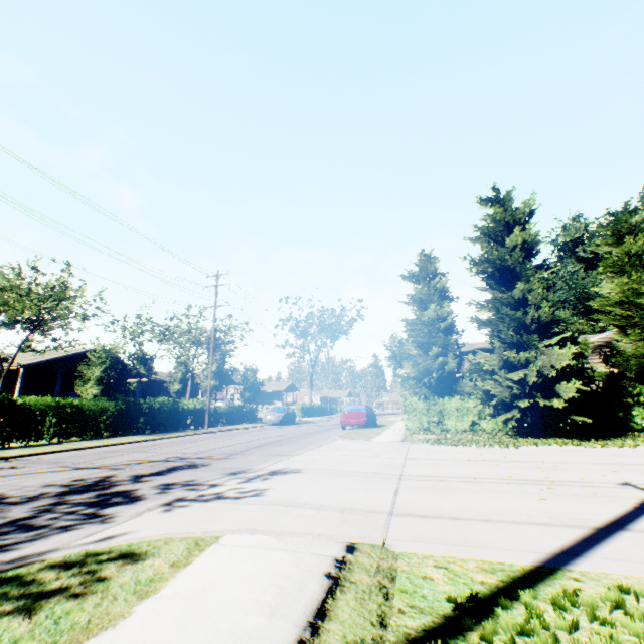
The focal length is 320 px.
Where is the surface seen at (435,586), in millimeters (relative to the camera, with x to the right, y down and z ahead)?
(933, 2177, 2654)

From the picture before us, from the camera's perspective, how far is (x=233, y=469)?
7.77 metres

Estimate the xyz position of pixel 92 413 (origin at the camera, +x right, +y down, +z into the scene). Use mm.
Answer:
(-12697, 5029, 17781)

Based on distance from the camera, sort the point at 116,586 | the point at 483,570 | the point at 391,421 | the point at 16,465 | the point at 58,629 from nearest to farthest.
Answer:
the point at 58,629, the point at 116,586, the point at 483,570, the point at 16,465, the point at 391,421

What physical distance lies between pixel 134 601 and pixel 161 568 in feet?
1.64

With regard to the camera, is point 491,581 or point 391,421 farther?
point 391,421

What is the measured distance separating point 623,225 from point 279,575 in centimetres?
2392

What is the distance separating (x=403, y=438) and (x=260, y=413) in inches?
1717

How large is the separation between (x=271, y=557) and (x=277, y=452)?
8018 millimetres

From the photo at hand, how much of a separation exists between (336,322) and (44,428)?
4695cm

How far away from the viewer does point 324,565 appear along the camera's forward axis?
2844mm

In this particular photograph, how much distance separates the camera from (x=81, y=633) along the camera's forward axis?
6.57 feet

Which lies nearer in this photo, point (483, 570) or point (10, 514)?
point (483, 570)

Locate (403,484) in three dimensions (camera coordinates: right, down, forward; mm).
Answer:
(1537, 3083, 6109)

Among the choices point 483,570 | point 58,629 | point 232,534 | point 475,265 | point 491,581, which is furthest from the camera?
point 475,265

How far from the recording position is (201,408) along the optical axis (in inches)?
974

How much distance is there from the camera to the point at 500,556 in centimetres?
314

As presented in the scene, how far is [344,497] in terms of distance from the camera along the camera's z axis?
5168 millimetres

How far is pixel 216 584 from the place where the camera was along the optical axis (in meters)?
2.55

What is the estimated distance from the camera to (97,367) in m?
22.2

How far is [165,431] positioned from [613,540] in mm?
22755

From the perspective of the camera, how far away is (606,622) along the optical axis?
2135mm

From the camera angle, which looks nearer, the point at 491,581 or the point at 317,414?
the point at 491,581
